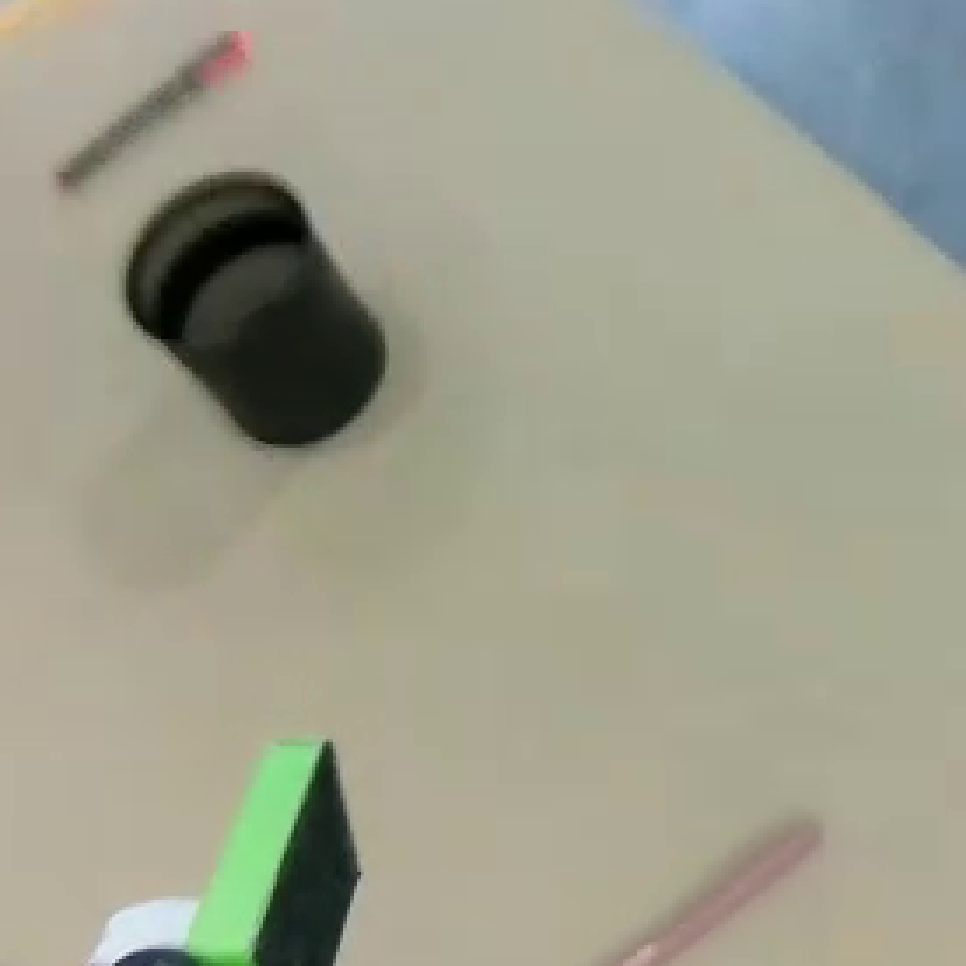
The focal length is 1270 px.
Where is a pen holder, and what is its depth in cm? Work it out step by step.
Pixel: (295, 334)
Endpoints: (195, 372), (323, 248)
Apparent size = sqrt((323 - 195)^2 + (372 - 248)^2) = 178 px
Physical size ≈ 7.1 cm
Depth = focal length * physical size / apparent size = 1270 * 7.1 / 178 = 50.7 cm
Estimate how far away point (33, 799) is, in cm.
49.2
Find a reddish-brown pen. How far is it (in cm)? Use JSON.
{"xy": [792, 841], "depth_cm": 45.5}
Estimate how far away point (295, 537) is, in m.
0.53
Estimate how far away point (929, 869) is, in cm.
44.7
